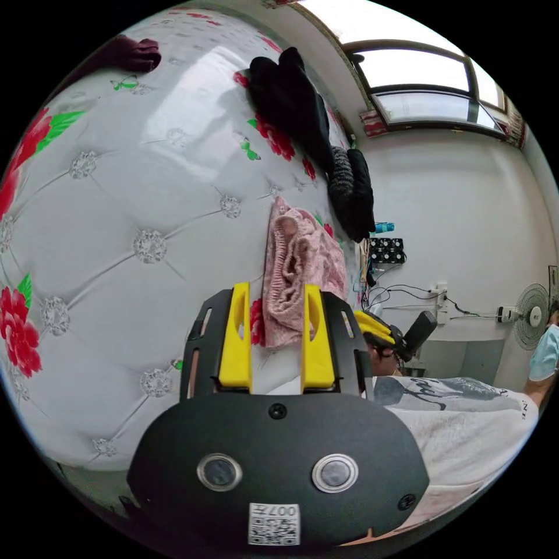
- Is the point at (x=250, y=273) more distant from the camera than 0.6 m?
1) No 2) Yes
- 1
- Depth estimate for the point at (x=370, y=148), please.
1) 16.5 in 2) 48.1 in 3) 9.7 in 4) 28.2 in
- 2
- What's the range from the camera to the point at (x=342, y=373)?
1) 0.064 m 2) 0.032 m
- 1
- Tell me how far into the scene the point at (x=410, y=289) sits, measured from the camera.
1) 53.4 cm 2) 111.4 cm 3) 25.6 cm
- 2
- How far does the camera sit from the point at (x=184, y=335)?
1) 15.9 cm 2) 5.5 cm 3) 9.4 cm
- 1
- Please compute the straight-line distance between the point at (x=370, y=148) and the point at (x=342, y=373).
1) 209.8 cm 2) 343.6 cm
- 1
